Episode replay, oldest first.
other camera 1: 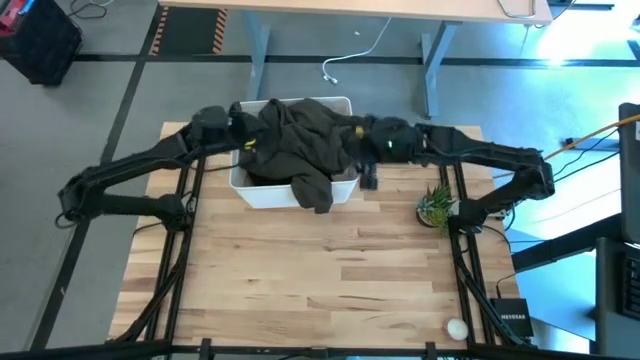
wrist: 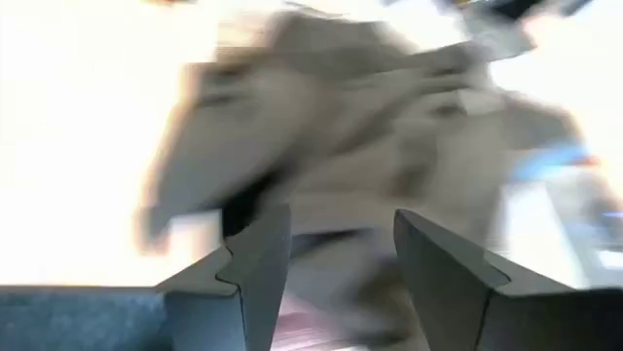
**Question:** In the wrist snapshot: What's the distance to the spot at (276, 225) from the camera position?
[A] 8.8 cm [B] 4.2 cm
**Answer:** [A]

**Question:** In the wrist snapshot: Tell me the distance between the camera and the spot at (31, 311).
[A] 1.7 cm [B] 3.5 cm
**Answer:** [B]

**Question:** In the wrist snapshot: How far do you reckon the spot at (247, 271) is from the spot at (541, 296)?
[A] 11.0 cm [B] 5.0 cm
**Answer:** [B]

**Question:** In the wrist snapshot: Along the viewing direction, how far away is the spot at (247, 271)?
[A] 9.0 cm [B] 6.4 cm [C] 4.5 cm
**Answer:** [B]

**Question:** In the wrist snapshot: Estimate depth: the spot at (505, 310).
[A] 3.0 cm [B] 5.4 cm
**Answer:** [B]

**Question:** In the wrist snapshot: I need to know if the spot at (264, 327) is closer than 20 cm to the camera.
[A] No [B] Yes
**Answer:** [B]

